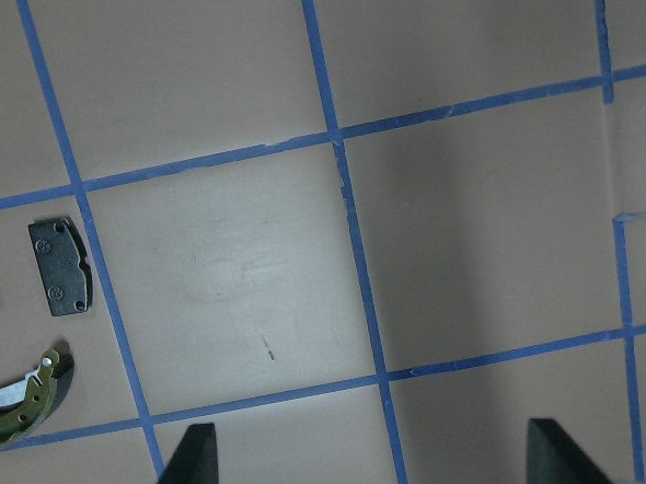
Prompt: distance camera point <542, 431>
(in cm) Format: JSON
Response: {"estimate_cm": 13.4}

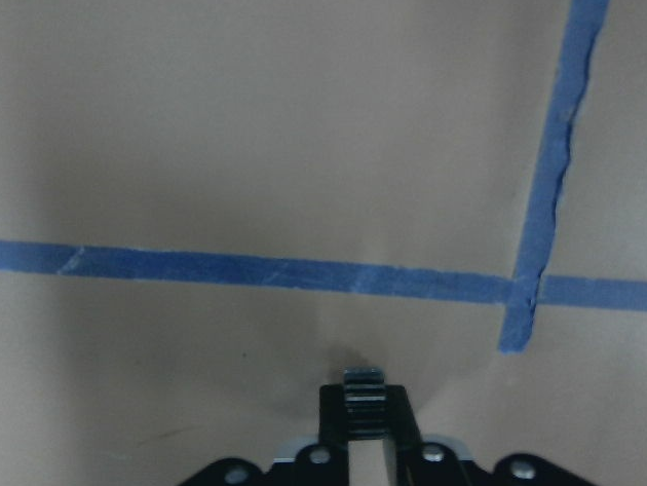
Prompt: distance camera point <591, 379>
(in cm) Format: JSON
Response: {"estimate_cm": 15.8}

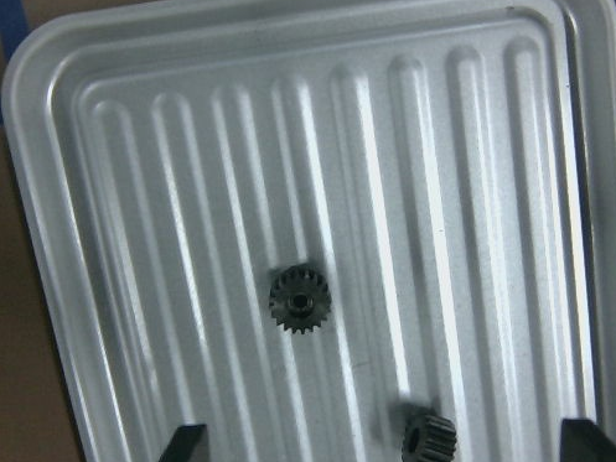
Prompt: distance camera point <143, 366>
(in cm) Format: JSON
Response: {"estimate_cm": 21.1}

